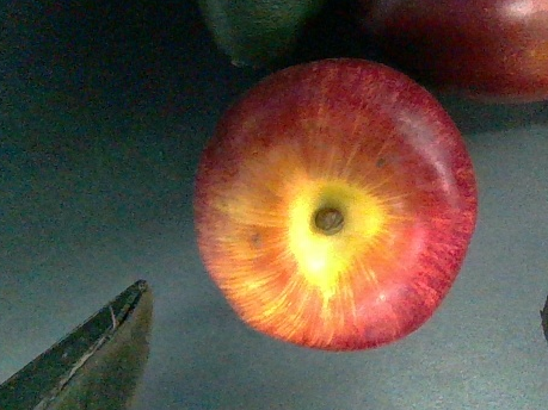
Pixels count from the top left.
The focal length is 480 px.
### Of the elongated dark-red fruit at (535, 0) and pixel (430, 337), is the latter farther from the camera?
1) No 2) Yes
2)

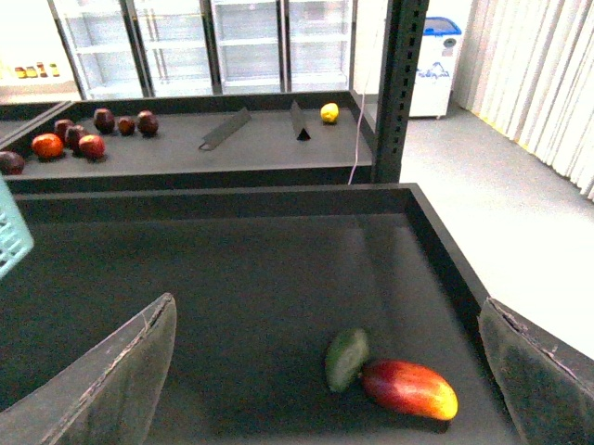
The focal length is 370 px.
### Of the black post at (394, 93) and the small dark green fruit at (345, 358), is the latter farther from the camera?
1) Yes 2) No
2)

